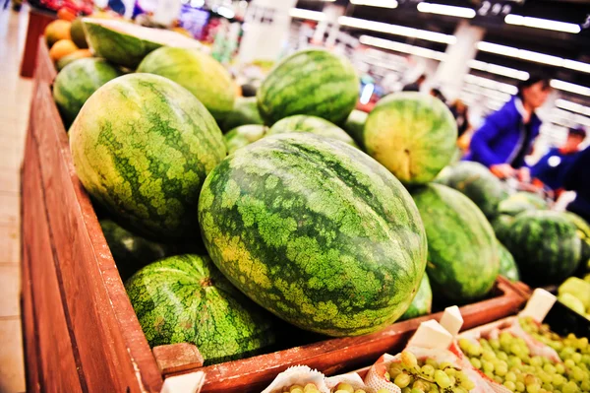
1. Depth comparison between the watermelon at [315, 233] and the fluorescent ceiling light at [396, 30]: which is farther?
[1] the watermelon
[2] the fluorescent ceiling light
[2] the fluorescent ceiling light
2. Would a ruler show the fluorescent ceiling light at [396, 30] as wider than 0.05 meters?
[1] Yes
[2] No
[1] Yes
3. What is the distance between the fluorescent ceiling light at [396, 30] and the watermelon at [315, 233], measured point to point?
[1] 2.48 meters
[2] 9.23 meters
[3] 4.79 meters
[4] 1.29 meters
[3] 4.79 meters
